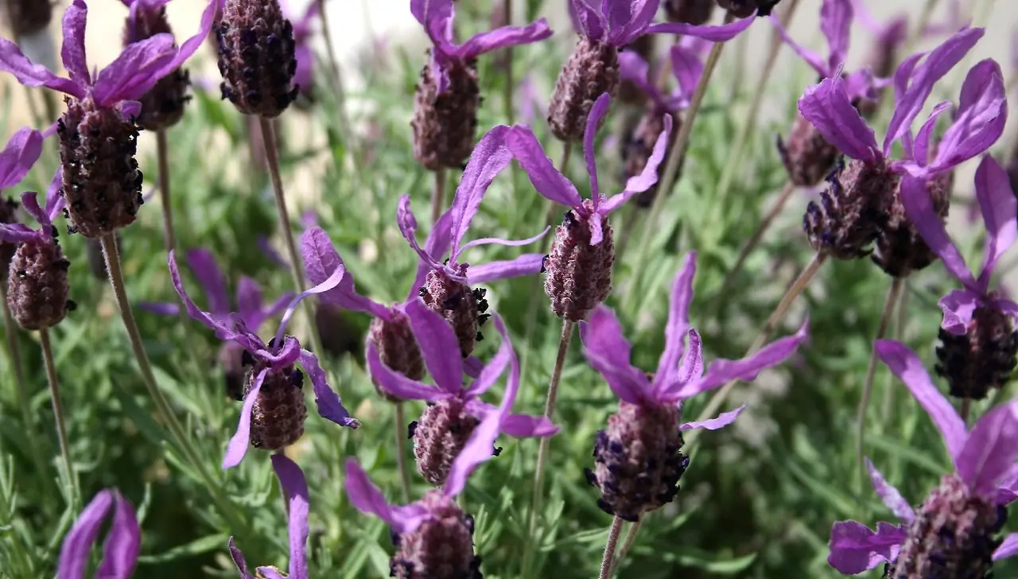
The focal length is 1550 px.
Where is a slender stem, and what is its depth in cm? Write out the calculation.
Location: (545, 441)
Edge pixels: (526, 574), (566, 320)
Span in pixels = √((566 − 526)² + (574 − 320)²) = 257 px
Physical span ≈ 4.6 cm
Depth = focal length × physical span ÷ span in pixels = 1550 × 4.6 ÷ 257 = 27.7 cm
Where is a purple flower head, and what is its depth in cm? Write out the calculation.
Location: (269, 361)
Edge pixels: (171, 251), (348, 426)
Span in pixels = √((348 − 171)² + (426 − 251)²) = 249 px
Physical span ≈ 4.1 cm
Depth = focal length × physical span ÷ span in pixels = 1550 × 4.1 ÷ 249 = 25.5 cm
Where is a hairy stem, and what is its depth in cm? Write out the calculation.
Location: (869, 379)
Edge pixels: (859, 483), (894, 277)
Span in pixels = √((894 − 859)² + (483 − 277)²) = 209 px
Physical span ≈ 4.3 cm
Depth = focal length × physical span ÷ span in pixels = 1550 × 4.3 ÷ 209 = 31.9 cm
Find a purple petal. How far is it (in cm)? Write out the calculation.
Location: (477, 181)
Edge pixels: (450, 255), (502, 126)
Span in pixels = √((502 − 450)² + (255 − 126)²) = 139 px
Physical span ≈ 2.3 cm
Depth = focal length × physical span ÷ span in pixels = 1550 × 2.3 ÷ 139 = 25.6 cm
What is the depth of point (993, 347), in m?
0.287
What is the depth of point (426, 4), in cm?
27.8
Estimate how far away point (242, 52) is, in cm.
28.0
